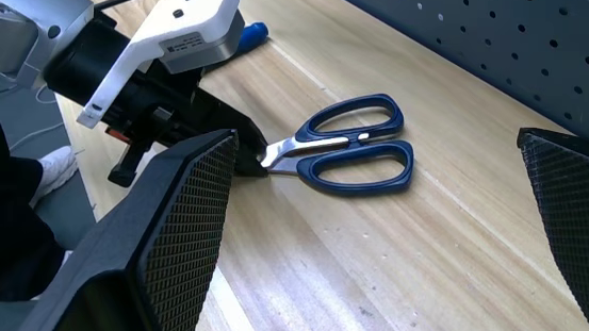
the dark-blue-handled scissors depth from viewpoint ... 30.0 cm
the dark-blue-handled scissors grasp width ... 9.6 cm
